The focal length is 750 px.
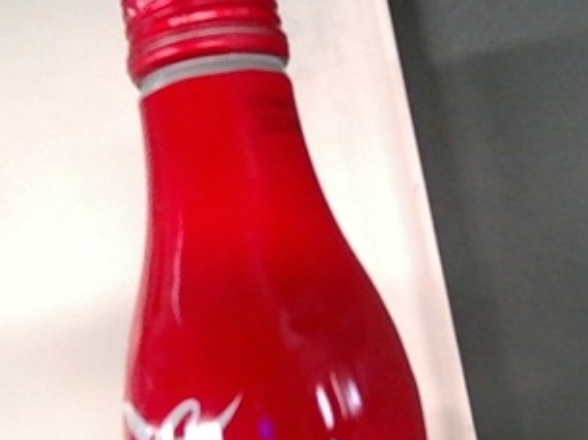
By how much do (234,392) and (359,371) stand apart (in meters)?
0.019

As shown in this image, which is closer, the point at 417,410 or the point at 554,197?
the point at 417,410

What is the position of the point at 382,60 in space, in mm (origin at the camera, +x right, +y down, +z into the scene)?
(26, -47, 222)

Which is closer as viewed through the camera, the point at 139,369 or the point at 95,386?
the point at 139,369

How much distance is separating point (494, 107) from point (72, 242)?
0.146 meters

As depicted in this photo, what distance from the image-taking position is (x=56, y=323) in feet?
0.863

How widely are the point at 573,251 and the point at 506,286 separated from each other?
0.022 meters

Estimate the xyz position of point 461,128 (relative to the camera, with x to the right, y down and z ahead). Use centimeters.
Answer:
(5.0, -2.7, 21.9)

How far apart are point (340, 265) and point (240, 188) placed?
20 mm

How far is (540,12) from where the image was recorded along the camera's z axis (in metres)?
0.210

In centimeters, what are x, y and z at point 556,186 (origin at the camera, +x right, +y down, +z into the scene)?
(7.6, -1.0, 21.2)

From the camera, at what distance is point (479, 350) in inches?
8.75

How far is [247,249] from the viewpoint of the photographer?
0.114m

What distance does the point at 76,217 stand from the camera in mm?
257

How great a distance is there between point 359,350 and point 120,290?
0.156 meters

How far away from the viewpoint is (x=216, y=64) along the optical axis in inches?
4.79

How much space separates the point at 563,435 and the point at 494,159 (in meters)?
0.087

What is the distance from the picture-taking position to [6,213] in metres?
0.265

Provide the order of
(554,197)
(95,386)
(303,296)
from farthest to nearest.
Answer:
1. (95,386)
2. (554,197)
3. (303,296)

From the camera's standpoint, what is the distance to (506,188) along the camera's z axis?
216 mm

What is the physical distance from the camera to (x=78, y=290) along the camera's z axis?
0.851 ft

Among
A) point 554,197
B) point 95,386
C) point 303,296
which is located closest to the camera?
point 303,296
